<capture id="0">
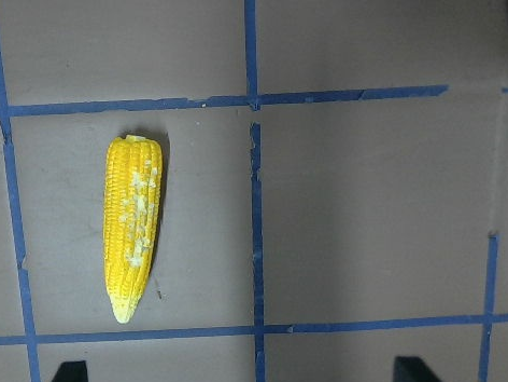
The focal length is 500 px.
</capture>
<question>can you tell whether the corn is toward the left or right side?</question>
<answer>left</answer>
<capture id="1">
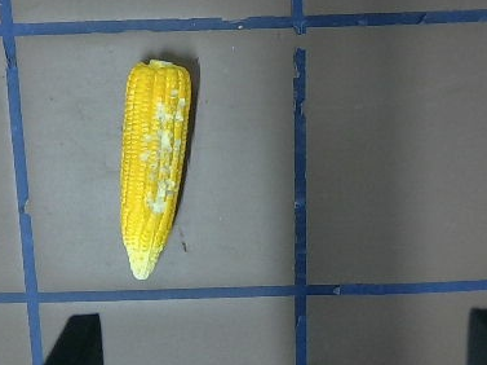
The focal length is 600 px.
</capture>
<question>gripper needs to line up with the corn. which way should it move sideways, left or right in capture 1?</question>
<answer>left</answer>
